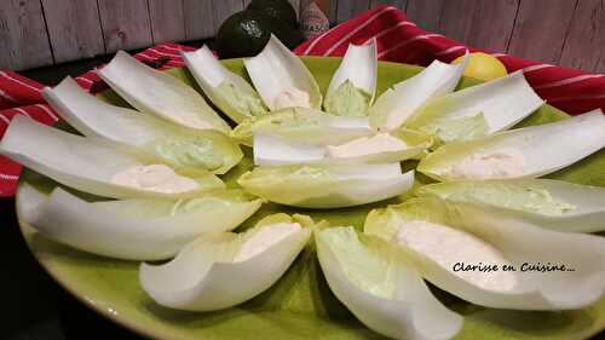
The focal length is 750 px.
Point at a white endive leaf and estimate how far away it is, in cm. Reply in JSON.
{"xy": [131, 222], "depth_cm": 40.4}
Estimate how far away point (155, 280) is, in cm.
38.1
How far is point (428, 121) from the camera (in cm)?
55.8
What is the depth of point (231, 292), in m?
0.38
